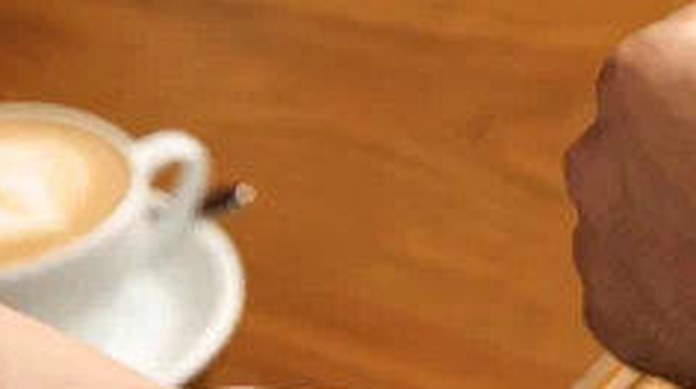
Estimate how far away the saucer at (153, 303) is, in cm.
118.1
